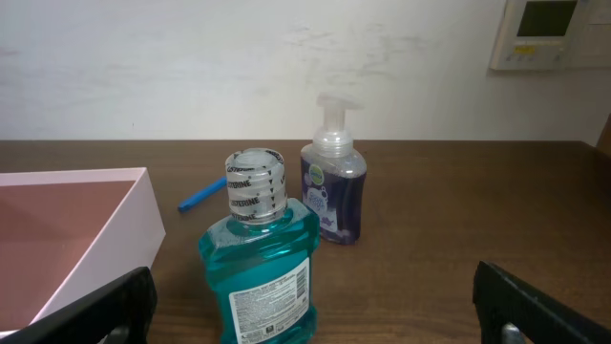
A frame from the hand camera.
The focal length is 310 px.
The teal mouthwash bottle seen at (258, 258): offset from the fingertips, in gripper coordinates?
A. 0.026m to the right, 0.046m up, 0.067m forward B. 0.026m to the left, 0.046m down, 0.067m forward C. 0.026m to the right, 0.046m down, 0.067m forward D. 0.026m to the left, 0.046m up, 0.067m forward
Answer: B
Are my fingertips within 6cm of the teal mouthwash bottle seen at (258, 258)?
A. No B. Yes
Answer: A
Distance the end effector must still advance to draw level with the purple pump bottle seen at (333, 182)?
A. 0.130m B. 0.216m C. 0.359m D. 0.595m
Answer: B
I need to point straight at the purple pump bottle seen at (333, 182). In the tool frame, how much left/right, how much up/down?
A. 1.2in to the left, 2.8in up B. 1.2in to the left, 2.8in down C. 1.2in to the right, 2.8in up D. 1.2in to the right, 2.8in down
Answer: D
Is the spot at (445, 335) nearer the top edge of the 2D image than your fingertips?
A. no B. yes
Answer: A
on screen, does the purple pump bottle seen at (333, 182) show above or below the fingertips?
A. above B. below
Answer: A
